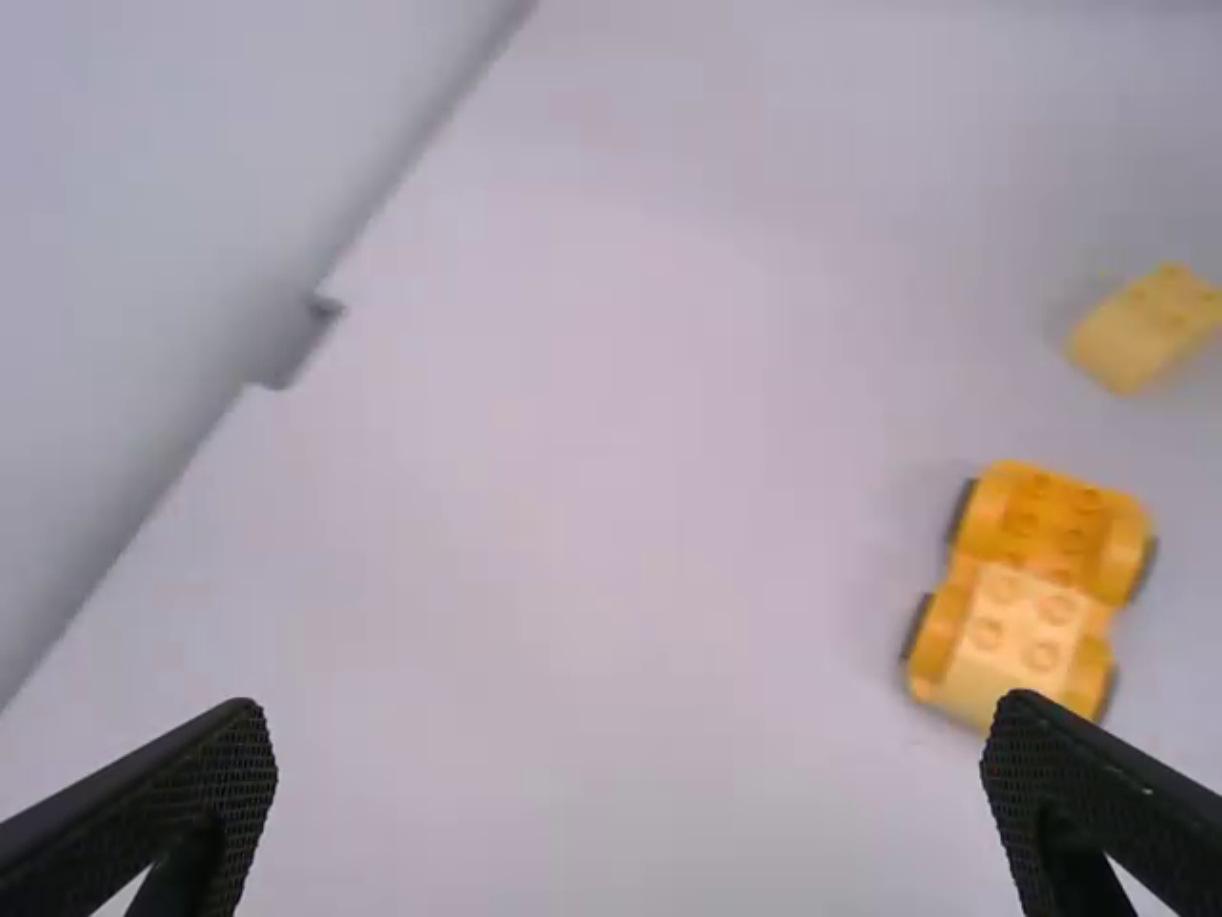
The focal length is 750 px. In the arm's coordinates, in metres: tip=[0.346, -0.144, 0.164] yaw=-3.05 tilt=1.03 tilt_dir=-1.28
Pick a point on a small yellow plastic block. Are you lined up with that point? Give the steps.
Small yellow plastic block: pixel (1142, 329)
Spot straight below the gripper: (816, 840)
Offset right in the picture ≈ 0.148 m
Offset up in the picture ≈ 0.166 m
Picture right, in the arm's axes = (cos(yaw), sin(yaw)) = (cos(-3.05), sin(-3.05)) = (-0.996, -0.091)
Picture up, in the arm's axes = (-sin(yaw), cos(yaw)) = (0.091, -0.996)
Move = offset right · picture right + offset up · picture up = 0.148 · (-0.996, -0.091) + 0.166 · (0.091, -0.996) = (-0.132, -0.179) m
Target = tip + move = (0.346, -0.144) + (-0.132, -0.179) = (0.214, -0.323) m
Distance to move = √((-0.132)² + (-0.179)²) = 0.222 m
Lined up (within 0.02 m)? 0.222 ≥ 0.02, so no
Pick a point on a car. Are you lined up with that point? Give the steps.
Car: pixel (1054, 553)
Spot straight below the gripper: (816, 840)
Offset right in the picture ≈ 0.095 m
Offset up in the picture ≈ 0.085 m
Picture right, in the arm's axes = (cos(yaw), sin(yaw)) = (cos(-3.05), sin(-3.05)) = (-0.996, -0.091)
Picture up, in the arm's axes = (-sin(yaw), cos(yaw)) = (0.091, -0.996)
Move = offset right · picture right + offset up · picture up = 0.095 · (-0.996, -0.091) + 0.085 · (0.091, -0.996) = (-0.087, -0.093) m
Target = tip + move = (0.346, -0.144) + (-0.087, -0.093) = (0.259, -0.237) m
Distance to move = √((-0.087)² + (-0.093)²) = 0.127 m
Lined up (within 0.02 m)? 0.127 ≥ 0.02, so no
